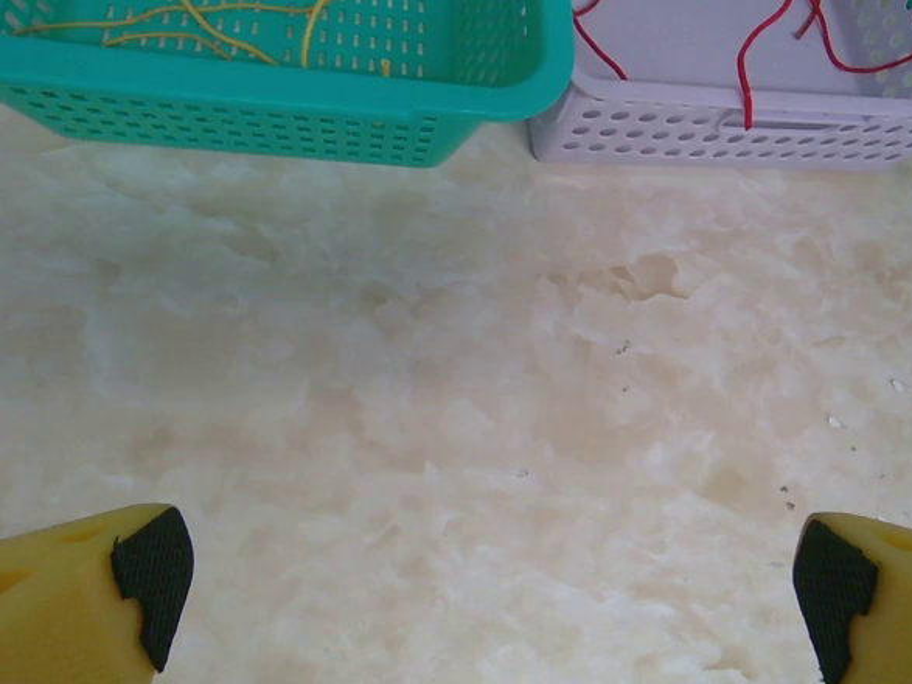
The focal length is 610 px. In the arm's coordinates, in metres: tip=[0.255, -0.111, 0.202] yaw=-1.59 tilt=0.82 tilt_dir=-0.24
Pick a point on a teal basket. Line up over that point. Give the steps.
Teal basket: at (426, 55)
Where the gripper would land: (389, 533)
Error right in the picture ≈ 0.004 m
Error up in the picture ≈ 0.255 m
Picture right, in the arm's axes = (cos(yaw), sin(yaw)) = (cos(-1.59), sin(-1.59)) = (-0.019, -1.000)
Picture up, in the arm's axes = (-sin(yaw), cos(yaw)) = (1.000, -0.019)
Move = error right × picture right + error up × picture up = 0.004 × (-0.019, -1.000) + 0.255 × (1.000, -0.019) = (0.255, -0.009) m
Target = tip + move = (0.255, -0.111) + (0.255, -0.009) = (0.510, -0.120) m
Length of the move = √(0.255² + (-0.009)²) = 0.255 m
Lined up before the move (within 0.02 m)? 0.255 ≥ 0.02, so no
